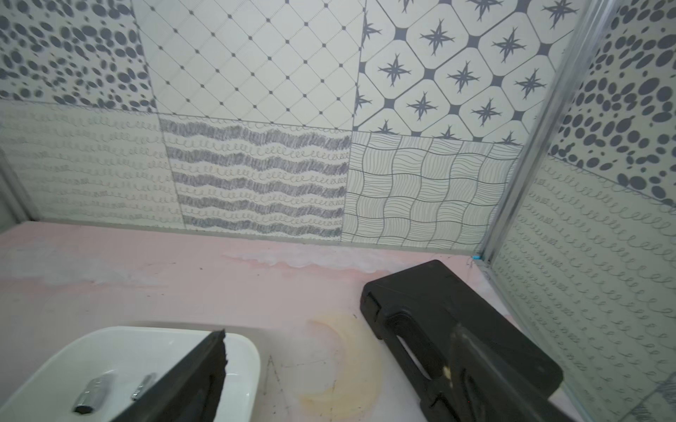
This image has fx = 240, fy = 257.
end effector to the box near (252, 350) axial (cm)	13.3
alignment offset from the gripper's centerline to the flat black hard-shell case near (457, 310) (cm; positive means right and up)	(20.0, -22.6)
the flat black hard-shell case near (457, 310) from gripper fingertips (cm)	37.1
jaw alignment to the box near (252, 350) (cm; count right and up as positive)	(-10.7, -20.4)
